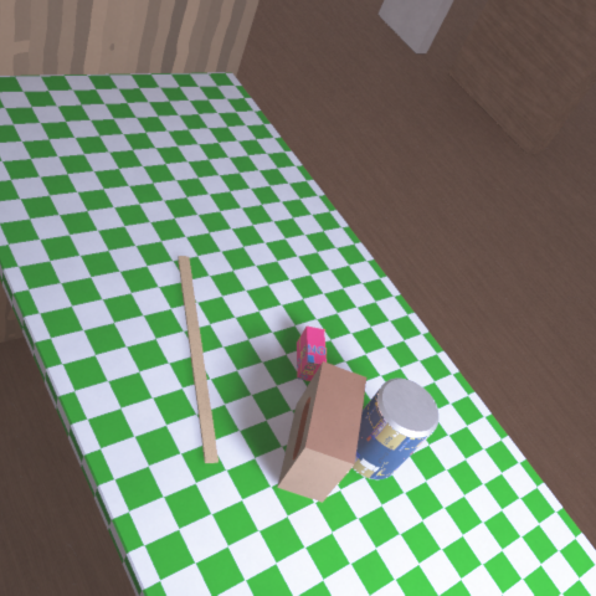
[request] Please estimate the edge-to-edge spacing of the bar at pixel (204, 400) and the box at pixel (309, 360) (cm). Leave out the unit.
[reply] 11.6
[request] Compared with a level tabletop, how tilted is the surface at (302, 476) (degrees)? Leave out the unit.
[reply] 90
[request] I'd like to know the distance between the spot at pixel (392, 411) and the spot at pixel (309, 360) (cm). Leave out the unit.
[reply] 14.0
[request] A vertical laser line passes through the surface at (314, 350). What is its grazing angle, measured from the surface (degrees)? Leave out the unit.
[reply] 89
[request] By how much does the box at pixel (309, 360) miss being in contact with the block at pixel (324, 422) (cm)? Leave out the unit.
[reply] 3.7
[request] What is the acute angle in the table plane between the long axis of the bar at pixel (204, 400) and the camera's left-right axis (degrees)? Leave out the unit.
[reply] 78
